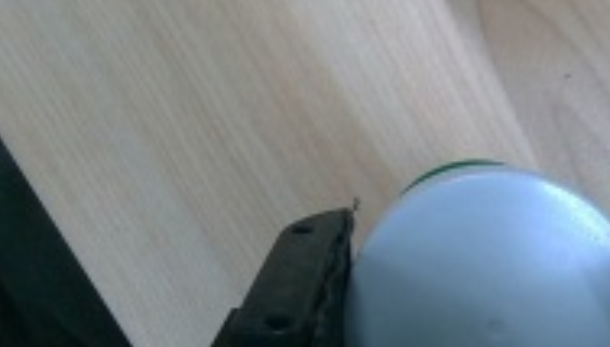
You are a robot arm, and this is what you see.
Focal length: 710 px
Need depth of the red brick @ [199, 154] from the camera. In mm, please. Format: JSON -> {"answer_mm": null}
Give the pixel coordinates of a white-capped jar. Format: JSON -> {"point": [494, 319]}
